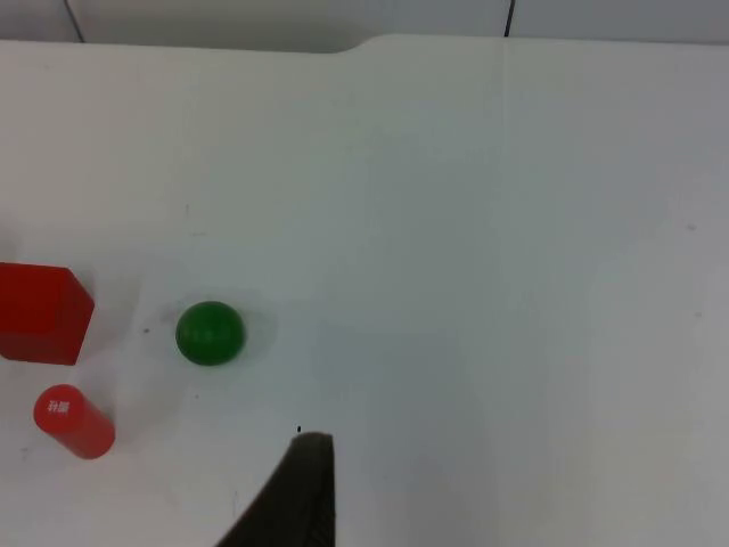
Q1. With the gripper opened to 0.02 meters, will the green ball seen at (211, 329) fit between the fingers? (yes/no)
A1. no

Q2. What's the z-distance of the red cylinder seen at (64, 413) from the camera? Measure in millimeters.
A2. The camera is 395 millimeters from the red cylinder seen at (64, 413).

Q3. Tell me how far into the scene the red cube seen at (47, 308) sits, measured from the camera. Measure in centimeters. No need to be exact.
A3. It's about 44 centimeters away.

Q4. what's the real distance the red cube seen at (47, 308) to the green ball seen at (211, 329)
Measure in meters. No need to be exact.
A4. That's roughly 0.10 meters.

